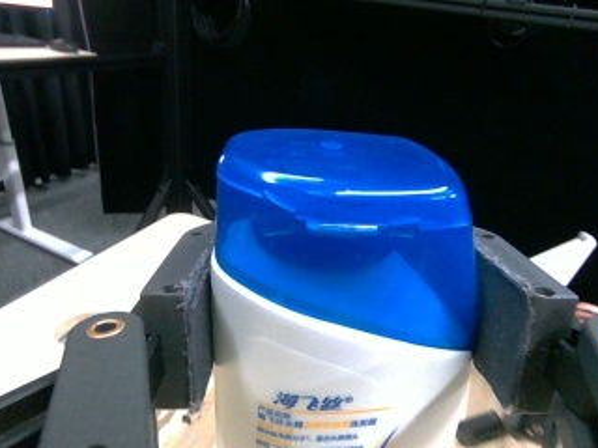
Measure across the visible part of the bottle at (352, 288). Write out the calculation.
Physical size ≈ 5.2 cm
Edges: (212, 288), (477, 288)
Size in the image = 477 − 212 = 265 px
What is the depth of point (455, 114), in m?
1.077
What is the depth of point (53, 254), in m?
1.522
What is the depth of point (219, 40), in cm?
128.0
